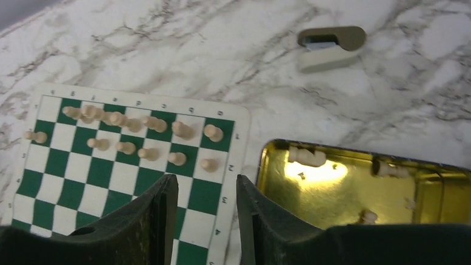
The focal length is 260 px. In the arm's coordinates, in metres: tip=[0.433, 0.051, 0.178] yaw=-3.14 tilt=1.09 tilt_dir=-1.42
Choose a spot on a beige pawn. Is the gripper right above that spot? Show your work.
Beige pawn: pixel (39, 136)
Where the gripper would land: (249, 189)
Gap right in the image ≈ -0.294 m
Gap up in the image ≈ 0.077 m
Image right, in the arm's axes = (cos(yaw), sin(yaw)) = (cos(-3.14), sin(-3.14)) = (-1.000, -0.002)
Image up, in the arm's axes = (-sin(yaw), cos(yaw)) = (0.002, -1.000)
Move = gap right × image right + gap up × image up = -0.294 × (-1.000, -0.002) + 0.077 × (0.002, -1.000) = (0.294, -0.076) m
New position = tip + move = (0.433, 0.051) + (0.294, -0.076) = (0.727, -0.025) m
Length of the move = √(0.294² + (-0.076)²) = 0.304 m
Lined up (within 0.02 m)? 0.304 ≥ 0.02, so no
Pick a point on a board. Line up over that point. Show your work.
Board: pixel (75, 181)
Where the gripper would land: (249, 189)
Gap right in the image ≈ -0.236 m
Gap up in the image ≈ 0.013 m
Image right, in the arm's axes = (cos(yaw), sin(yaw)) = (cos(-3.14), sin(-3.14)) = (-1.000, -0.002)
Image up, in the arm's axes = (-sin(yaw), cos(yaw)) = (0.002, -1.000)
Move = gap right × image right + gap up × image up = -0.236 × (-1.000, -0.002) + 0.013 × (0.002, -1.000) = (0.236, -0.013) m
New position = tip + move = (0.433, 0.051) + (0.236, -0.013) = (0.669, 0.038) m
Length of the move = √(0.236² + (-0.013)²) = 0.236 m
Already lined up (within 0.02 m)? 0.236 ≥ 0.02, so no
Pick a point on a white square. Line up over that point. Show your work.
White square: pixel (91, 206)
Where the gripper would land: (249, 189)
Gap right in the image ≈ -0.208 m
Gap up in the image ≈ -0.020 m
Image right, in the arm's axes = (cos(yaw), sin(yaw)) = (cos(-3.14), sin(-3.14)) = (-1.000, -0.002)
Image up, in the arm's axes = (-sin(yaw), cos(yaw)) = (0.002, -1.000)
Move = gap right × image right + gap up × image up = -0.208 × (-1.000, -0.002) + (-0.020) × (0.002, -1.000) = (0.208, 0.020) m
New position = tip + move = (0.433, 0.051) + (0.208, 0.020) = (0.641, 0.071) m
Length of the move = √(0.208² + 0.020²) = 0.209 m
Already lined up (within 0.02 m)? 0.209 ≥ 0.02, so no
